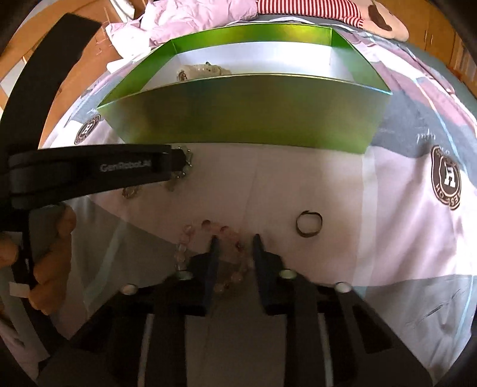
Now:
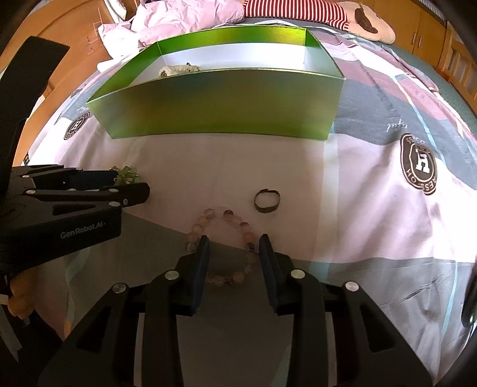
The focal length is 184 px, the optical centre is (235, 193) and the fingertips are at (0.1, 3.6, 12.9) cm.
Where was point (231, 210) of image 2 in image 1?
[269, 231]
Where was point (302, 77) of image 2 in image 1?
[340, 87]
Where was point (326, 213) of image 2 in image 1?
[365, 236]
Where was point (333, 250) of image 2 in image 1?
[371, 274]
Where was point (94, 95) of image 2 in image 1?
[106, 98]
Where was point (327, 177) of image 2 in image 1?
[366, 196]
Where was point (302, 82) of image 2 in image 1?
[340, 92]
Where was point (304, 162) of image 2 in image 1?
[343, 180]
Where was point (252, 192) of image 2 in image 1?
[292, 214]
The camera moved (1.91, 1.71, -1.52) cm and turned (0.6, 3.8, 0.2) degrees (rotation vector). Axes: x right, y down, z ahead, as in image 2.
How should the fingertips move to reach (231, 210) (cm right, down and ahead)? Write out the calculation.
In image 1: (269, 231)
Lens distortion: small
Corrected for the turn = (269, 231) rotated by (-0.6, -3.8, -0.2) degrees = (257, 233)
Disparity in x = 257 - 231 = 26 px
Pixels from centre = 257 - 235 = 22 px
Depth = (focal length × move right - pixels from centre × move ahead) / disparity = (184 × 1.91 - 22 × (-1.52)) / 26 = (351.44 - (-33.44)) / 26 = 384.88 / 26 = 14.8 cm
Right of the camera = (x - centre x) × depth / focal length = (231 - 235) × 14.8 / 184 = -0.3 cm
Down from the camera = (y - centre y) × depth / focal length = (210 - 193) × 14.8 / 184 = 1.4 cm
Offset = (right, down, depth) - fingertips = (-0.3, 1.4, 14.8) - (0.1, 3.6, 12.9) = (-0.4, -2.2, 1.9) cm
Between the fingers? no
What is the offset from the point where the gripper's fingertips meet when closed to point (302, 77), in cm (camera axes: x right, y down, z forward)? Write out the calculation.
In image 1: (340, 87)
Lens distortion: too large to triangulate
Estimated depth ≈ 10.9 cm
Right of the camera ≈ 4.9 cm
Down from the camera ≈ -8.5 cm
Offset = (right, down, depth) - fingertips = (4.9, -8.5, 10.9) - (0.1, 3.6, 12.9) = (4.8, -12.1, -2.0) cm
Between the fingers? no
